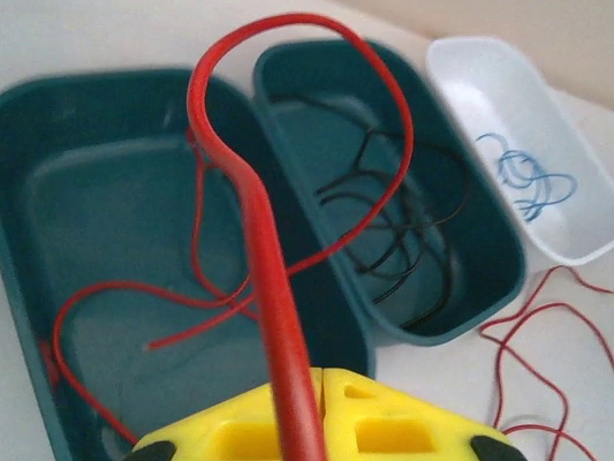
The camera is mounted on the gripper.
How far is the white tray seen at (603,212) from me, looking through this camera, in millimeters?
446 millimeters

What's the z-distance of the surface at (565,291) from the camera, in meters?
0.45 meters

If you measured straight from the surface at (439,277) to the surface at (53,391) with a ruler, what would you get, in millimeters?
290 millimeters

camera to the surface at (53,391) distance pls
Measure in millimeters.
200 millimeters

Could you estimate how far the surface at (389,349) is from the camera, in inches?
13 inches

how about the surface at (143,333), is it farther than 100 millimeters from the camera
Yes

